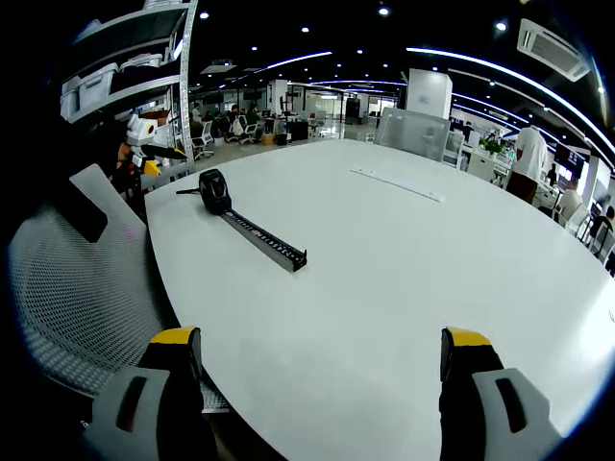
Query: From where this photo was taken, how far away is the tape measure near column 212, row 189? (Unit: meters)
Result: Approximately 0.371m.
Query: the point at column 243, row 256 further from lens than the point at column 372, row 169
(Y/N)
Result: N
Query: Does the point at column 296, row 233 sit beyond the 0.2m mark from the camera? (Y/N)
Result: Y
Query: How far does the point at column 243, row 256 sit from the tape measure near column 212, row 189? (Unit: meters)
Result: Roughly 0.179m.
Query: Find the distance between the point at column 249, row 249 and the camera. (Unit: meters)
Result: The point at column 249, row 249 sits about 0.309m away.
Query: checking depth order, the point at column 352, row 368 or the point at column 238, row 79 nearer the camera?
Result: Going with the point at column 352, row 368.
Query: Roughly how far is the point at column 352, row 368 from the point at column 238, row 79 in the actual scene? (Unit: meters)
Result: The distance is about 7.387m.
